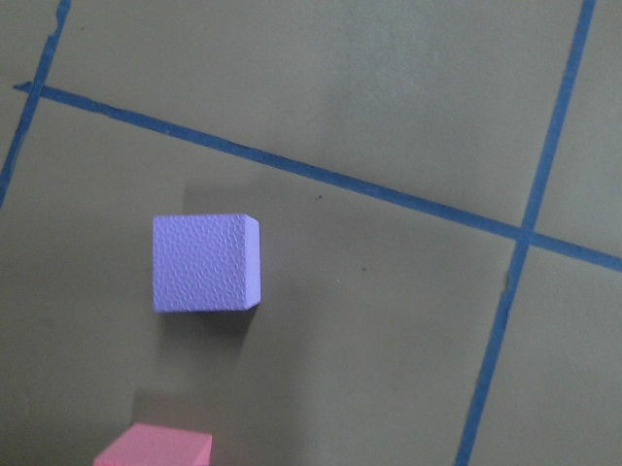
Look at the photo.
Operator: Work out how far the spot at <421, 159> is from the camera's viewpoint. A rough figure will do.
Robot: 346 millimeters
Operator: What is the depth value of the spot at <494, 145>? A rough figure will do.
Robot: 345 millimeters
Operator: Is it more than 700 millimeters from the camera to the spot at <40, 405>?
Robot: no
